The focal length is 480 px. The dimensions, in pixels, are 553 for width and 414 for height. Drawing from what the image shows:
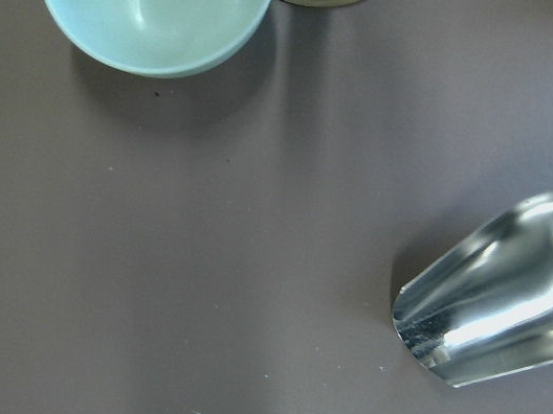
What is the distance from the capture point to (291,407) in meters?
0.314

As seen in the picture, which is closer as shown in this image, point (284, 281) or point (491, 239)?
point (491, 239)

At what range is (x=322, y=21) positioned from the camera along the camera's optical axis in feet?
1.060

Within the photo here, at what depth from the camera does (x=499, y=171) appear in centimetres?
31.4

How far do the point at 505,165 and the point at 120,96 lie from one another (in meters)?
0.258

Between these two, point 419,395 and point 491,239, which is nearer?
point 491,239

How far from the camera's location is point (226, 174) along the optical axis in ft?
1.055

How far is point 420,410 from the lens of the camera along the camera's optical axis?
310 millimetres

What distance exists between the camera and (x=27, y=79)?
1.082 feet

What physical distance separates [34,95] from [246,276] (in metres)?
0.187

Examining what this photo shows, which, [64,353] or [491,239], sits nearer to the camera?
[491,239]

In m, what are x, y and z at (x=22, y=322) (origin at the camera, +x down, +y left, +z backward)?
(0.077, 0.168, -0.323)

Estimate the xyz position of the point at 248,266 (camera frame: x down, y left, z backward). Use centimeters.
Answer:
(3.9, 1.8, -31.9)

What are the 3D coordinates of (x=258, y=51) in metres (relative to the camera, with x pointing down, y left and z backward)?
(-0.103, 0.012, -0.324)

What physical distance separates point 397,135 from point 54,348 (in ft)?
0.873

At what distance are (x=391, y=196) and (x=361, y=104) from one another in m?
0.064

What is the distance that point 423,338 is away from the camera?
0.305m

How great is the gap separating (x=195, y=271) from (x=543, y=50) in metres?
0.271

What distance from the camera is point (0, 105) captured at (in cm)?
33.0

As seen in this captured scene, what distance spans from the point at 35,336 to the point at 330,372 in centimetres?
19.6

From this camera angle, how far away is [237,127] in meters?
0.323
